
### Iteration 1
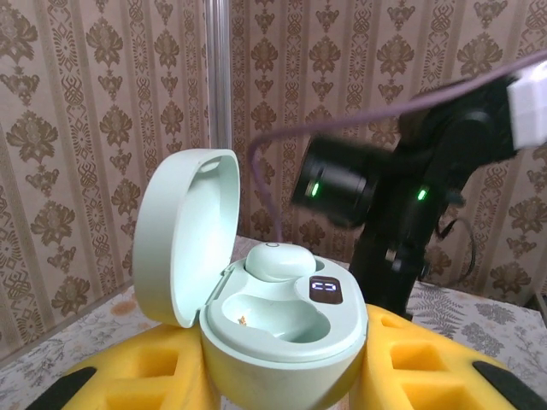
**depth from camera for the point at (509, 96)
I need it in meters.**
0.228 m.


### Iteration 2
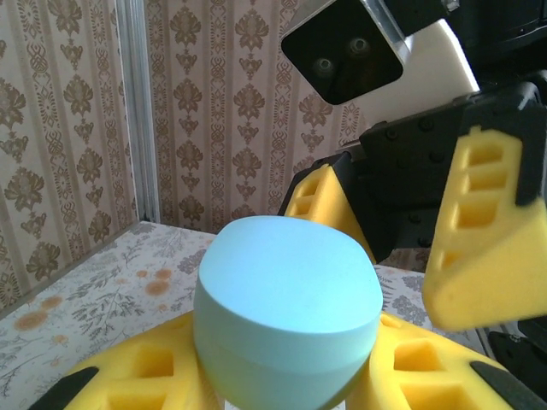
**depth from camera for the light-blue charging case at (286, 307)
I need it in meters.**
0.057 m.

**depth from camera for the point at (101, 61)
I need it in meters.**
0.646 m.


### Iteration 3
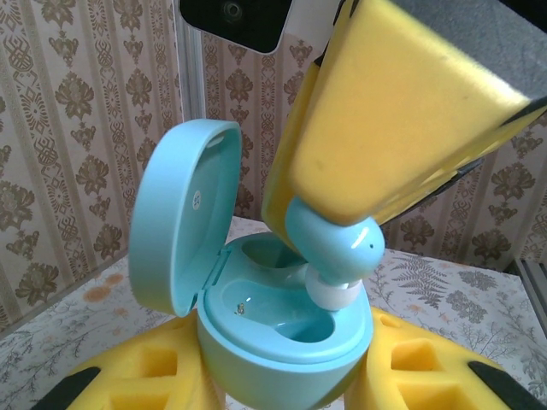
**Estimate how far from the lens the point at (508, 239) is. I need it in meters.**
0.645 m.


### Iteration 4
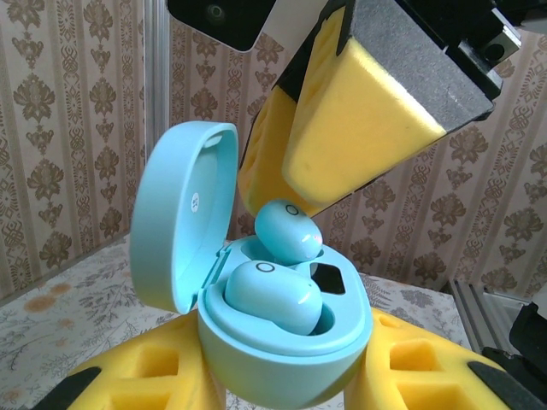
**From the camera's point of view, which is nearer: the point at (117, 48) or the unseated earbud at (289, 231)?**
The unseated earbud at (289, 231).

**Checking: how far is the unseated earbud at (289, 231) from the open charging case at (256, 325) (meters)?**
0.033 m.

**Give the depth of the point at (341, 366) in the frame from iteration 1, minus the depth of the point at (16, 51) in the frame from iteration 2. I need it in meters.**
-0.422 m.

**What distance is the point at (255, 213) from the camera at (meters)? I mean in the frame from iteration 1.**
0.892 m.

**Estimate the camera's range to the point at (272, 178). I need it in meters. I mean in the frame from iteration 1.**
0.834 m.

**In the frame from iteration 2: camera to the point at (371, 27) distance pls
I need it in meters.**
0.122 m.

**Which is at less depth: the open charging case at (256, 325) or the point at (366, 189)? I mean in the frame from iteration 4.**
The open charging case at (256, 325).

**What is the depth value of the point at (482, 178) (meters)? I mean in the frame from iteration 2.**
0.100 m.

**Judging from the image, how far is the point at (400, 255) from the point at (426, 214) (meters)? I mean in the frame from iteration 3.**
0.109 m.

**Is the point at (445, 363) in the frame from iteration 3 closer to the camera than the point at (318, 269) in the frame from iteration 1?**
Yes.

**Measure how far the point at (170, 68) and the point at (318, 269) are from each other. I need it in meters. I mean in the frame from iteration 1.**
0.689 m.

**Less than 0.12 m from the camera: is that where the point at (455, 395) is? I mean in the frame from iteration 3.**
Yes.

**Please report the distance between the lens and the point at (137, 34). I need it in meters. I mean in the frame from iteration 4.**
0.698 m.

